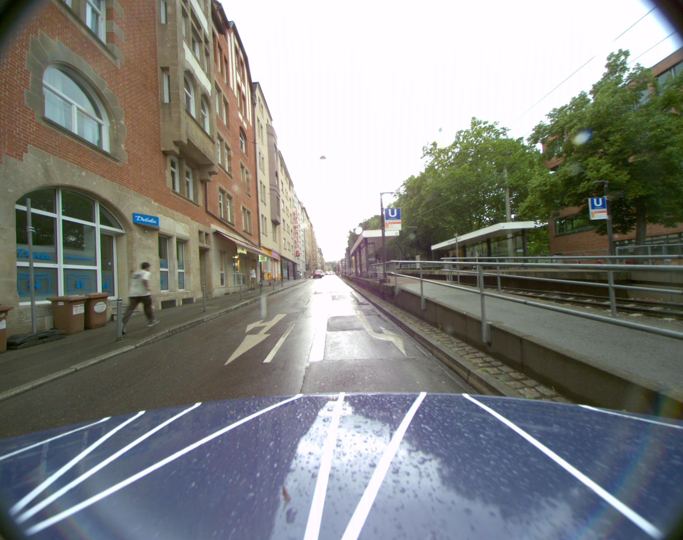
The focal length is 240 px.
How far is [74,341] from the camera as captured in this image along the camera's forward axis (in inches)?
223

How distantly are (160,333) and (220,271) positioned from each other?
8.99 metres

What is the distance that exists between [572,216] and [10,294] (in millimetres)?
42821

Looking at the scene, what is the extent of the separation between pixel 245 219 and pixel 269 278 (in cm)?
669

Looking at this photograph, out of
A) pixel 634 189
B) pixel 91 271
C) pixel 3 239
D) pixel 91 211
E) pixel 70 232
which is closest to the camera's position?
pixel 3 239

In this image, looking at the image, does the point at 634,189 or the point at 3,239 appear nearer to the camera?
the point at 3,239

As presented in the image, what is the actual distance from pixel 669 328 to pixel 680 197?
15019mm

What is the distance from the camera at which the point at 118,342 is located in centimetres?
516

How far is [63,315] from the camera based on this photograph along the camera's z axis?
18.2 feet

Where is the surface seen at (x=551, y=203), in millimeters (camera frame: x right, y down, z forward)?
(14217, -4726, 16338)

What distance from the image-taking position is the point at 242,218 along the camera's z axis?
1850 cm

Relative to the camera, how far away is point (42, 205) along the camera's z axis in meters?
7.82

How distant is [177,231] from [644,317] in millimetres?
16422

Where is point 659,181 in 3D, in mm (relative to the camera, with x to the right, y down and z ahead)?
(17911, -5150, 13570)

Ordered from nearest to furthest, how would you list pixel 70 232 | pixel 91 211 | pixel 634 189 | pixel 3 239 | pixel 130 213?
pixel 3 239 < pixel 130 213 < pixel 91 211 < pixel 70 232 < pixel 634 189

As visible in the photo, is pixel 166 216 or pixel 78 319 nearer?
pixel 78 319

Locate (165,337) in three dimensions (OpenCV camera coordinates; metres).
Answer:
(-4.34, 1.59, 5.88)

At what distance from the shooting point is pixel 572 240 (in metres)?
28.1

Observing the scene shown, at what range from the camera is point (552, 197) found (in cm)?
1569

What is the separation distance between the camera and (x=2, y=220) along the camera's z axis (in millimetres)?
4931

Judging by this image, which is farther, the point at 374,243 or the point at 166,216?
the point at 374,243

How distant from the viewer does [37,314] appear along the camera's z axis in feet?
17.7

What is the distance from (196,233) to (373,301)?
31.2 ft
